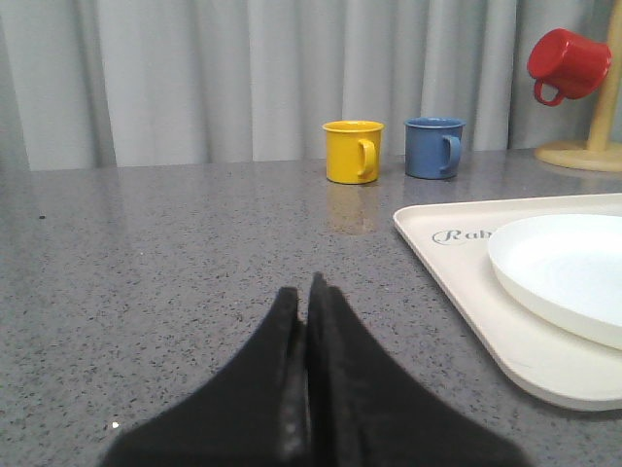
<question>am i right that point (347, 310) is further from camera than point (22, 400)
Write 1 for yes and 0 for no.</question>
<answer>0</answer>
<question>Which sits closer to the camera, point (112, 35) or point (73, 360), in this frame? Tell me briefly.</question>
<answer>Point (73, 360) is closer.</answer>
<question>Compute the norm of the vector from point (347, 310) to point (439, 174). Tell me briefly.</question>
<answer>It's about 51.7 centimeters.</answer>
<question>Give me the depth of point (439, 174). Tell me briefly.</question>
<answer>The depth is 59.4 centimeters.</answer>
